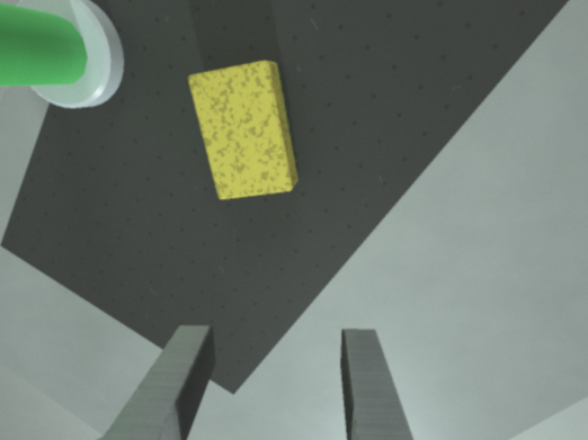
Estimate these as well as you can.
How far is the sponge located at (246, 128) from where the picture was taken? 0.278 m
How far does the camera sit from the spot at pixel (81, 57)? 0.292 m
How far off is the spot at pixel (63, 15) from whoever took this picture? 0.289 m
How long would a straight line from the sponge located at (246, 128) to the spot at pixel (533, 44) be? 0.217 m
